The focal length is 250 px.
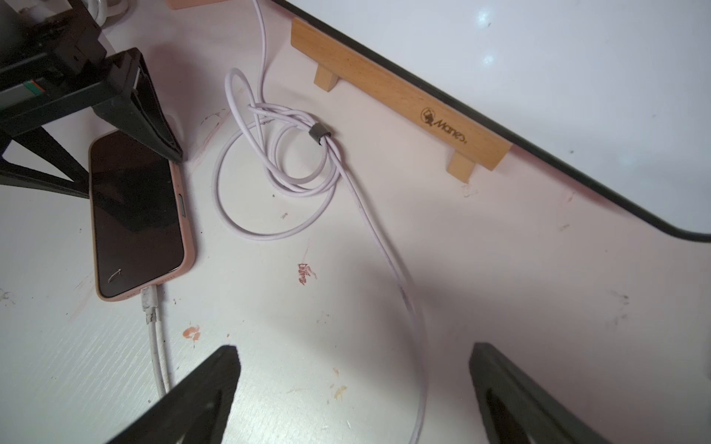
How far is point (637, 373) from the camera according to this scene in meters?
0.168

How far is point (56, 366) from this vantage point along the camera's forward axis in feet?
0.606

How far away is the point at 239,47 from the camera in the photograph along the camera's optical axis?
28.4 centimetres

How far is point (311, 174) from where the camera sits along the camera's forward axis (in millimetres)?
227

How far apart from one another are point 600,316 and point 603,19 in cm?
17.7

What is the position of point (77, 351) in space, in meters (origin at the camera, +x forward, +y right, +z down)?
(0.188, -0.207, 0.093)

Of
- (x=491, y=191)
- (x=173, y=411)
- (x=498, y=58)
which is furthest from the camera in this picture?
(x=491, y=191)

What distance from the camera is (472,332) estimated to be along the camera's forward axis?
180mm

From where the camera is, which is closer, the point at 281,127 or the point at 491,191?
the point at 491,191

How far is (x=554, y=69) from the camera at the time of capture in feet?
0.469

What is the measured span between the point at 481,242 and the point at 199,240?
235 millimetres

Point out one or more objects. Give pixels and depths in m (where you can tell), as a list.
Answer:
- charging cable [319,134]
- phone [134,215]: 0.212 m
- wooden stand [396,93]: 0.183 m

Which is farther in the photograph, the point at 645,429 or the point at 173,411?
the point at 645,429

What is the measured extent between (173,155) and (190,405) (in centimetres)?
21.6

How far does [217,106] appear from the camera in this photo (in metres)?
0.257

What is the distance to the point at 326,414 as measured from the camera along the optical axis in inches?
6.56

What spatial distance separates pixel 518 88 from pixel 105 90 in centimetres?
26.2

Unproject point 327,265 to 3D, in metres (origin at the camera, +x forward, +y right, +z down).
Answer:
(0.199, -0.019, 0.034)
